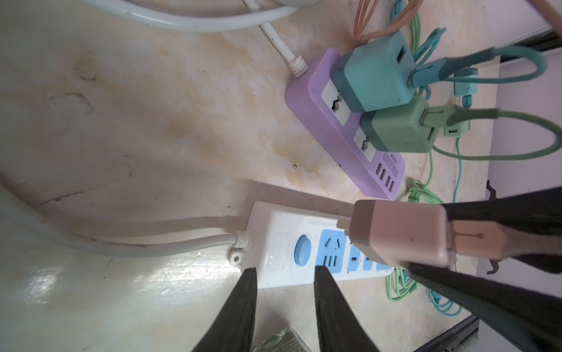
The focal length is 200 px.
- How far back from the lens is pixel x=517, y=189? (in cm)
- Approx. 55.5 cm.
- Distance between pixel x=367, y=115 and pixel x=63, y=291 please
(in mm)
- Approx. 224 mm.
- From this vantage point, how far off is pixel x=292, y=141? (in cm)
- Approx. 17.5 cm.
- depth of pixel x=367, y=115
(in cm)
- Approx. 17.4 cm.
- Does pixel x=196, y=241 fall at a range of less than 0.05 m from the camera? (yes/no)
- No.
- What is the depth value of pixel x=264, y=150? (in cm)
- Approx. 16.0 cm.
